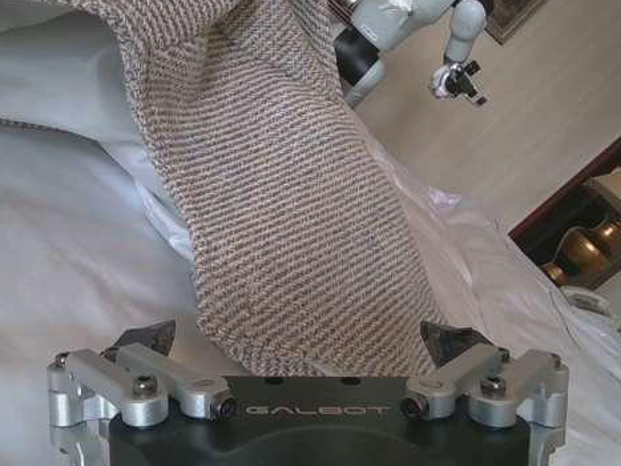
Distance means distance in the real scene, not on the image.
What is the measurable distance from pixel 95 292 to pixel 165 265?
0.054 metres

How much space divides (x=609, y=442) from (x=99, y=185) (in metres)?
0.509

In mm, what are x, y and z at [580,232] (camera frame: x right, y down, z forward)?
(1192, -5, 2385)

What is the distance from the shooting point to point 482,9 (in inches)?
66.70

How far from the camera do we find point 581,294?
84.21 inches

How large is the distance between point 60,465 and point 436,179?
3.630 metres

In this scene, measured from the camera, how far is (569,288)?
84.86 inches

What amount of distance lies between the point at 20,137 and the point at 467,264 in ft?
2.733

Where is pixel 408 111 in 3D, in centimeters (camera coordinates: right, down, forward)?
(65.8, -82.2, 353.4)

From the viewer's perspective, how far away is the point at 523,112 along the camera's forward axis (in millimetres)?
3454

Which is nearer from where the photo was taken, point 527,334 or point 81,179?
point 81,179

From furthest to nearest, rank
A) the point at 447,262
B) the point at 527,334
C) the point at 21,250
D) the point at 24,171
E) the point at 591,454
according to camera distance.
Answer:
the point at 447,262 → the point at 527,334 → the point at 591,454 → the point at 24,171 → the point at 21,250

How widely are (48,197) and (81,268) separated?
0.155ft

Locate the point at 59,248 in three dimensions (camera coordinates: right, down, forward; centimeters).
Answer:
(-11.6, 0.7, 23.3)

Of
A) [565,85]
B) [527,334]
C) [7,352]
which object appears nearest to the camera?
[7,352]

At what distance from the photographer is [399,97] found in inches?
138.32

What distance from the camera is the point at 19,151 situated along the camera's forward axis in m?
0.261

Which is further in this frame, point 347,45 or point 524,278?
point 347,45

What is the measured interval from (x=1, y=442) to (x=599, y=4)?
386.5cm

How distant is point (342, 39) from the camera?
1829 millimetres

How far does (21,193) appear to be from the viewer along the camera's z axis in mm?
241

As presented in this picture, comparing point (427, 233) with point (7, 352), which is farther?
point (427, 233)

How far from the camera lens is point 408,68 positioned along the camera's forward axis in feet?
11.325
